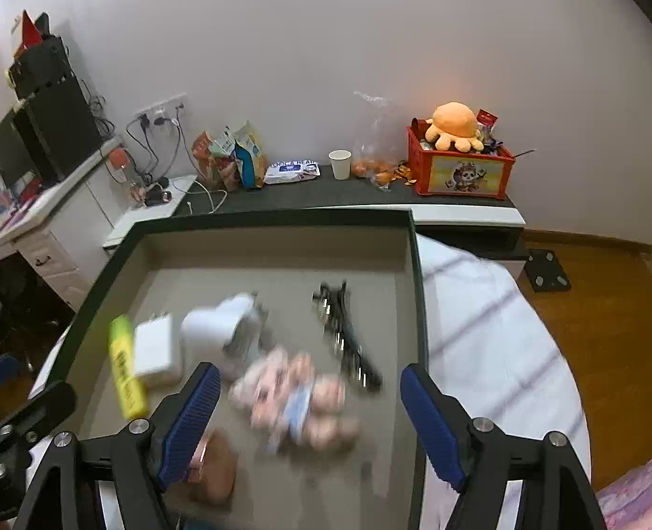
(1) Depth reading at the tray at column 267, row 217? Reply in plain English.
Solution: 252 millimeters.
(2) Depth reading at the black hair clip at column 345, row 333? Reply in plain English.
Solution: 204 millimeters.
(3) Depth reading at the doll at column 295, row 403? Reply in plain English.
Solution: 143 millimeters.
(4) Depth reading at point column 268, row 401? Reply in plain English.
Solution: 147 millimeters.
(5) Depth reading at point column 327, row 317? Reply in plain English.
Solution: 221 millimeters.
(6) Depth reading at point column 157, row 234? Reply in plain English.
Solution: 276 millimeters.
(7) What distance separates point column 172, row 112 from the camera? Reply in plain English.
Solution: Somewhere near 889 millimeters.
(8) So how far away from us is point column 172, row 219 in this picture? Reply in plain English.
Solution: Point column 172, row 219 sits about 263 millimeters away.
